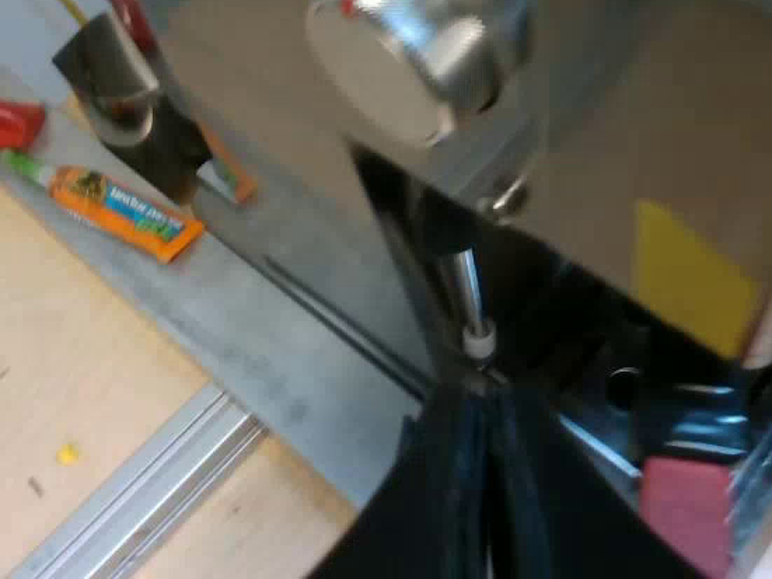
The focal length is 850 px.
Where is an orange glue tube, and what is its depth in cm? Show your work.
Location: (126, 208)
Endpoints: (87, 221), (107, 179)
Apparent span = sqrt((107 - 87)^2 + (221 - 179)^2) = 47 px
Physical span: about 2.3 cm
Distance = focal length * physical span / apparent span = 850 * 2.3 / 47 = 41.6 cm
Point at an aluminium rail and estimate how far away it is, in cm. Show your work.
Location: (140, 488)
Endpoints: (112, 476), (167, 533)
Apparent span = sqrt((167 - 112)^2 + (533 - 476)^2) = 79 px
Physical span: about 3.7 cm
Distance = focal length * physical span / apparent span = 850 * 3.7 / 79 = 39.8 cm
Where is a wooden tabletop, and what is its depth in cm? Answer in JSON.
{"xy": [70, 356], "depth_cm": 46.0}
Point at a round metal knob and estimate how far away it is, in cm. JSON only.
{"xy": [414, 39], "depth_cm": 14.8}
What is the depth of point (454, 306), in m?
0.32
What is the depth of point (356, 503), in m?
0.35
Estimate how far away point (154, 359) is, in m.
0.45
